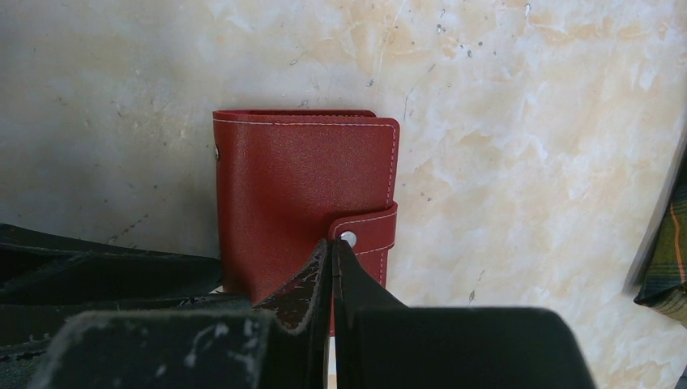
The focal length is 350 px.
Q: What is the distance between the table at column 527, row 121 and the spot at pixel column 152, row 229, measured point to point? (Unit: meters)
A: 0.200m.
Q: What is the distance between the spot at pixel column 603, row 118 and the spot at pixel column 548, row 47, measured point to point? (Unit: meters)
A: 0.065m.
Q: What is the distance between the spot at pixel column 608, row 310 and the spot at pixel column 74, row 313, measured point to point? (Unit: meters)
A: 0.335m.
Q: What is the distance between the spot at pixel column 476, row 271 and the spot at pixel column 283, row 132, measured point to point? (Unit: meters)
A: 0.149m.
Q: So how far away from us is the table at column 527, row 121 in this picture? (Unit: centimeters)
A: 19.6cm.
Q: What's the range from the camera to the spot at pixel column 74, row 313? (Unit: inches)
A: 3.7in.
